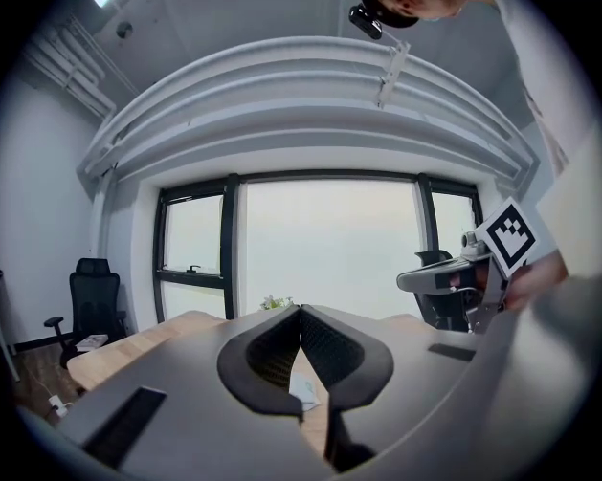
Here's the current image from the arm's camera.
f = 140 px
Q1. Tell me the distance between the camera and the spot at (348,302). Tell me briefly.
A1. About 104.2cm.

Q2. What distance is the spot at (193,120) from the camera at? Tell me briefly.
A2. 64.0cm from the camera.

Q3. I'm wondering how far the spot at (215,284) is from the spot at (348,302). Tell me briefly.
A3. About 106.6cm, straight-line.

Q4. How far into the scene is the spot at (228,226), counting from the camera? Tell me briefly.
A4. 103.0cm or so.

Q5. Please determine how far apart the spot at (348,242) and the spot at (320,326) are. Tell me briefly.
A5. Best guess: 105.6cm.

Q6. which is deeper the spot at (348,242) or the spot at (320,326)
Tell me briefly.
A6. The spot at (348,242), by depth.

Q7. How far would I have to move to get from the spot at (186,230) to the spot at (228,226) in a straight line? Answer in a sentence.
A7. It comes to 54.3cm.

